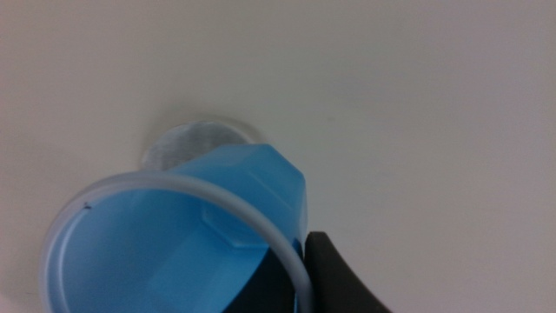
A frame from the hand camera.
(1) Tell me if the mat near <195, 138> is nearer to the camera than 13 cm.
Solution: No.
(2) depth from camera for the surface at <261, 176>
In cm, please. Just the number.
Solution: 23.7
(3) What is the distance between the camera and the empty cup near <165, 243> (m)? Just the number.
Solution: 0.183
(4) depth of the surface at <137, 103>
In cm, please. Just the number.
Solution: 25.7
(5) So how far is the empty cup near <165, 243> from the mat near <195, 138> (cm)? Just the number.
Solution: 8.1
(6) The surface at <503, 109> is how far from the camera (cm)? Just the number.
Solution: 21.4
